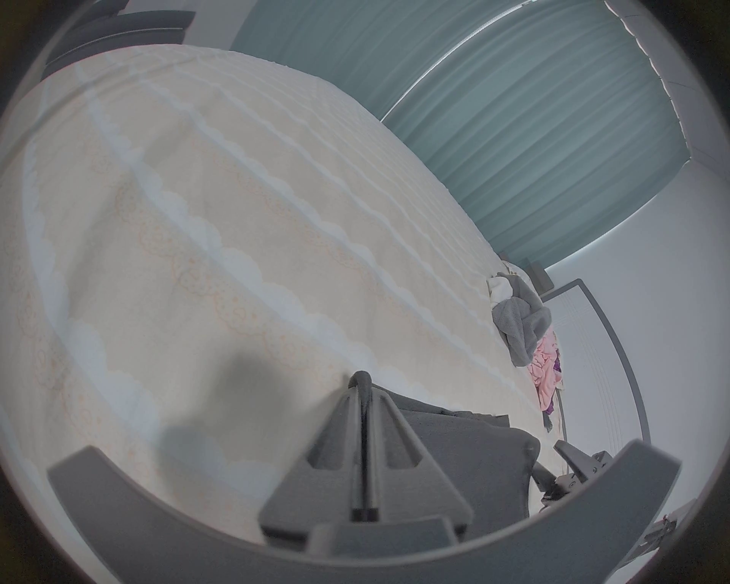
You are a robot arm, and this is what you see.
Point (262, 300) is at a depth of 3.6 inches.
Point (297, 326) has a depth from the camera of 3.9 inches.
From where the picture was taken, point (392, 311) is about 6.0 inches away.
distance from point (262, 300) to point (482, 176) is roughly 60.1 inches
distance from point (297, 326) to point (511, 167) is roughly 61.9 inches
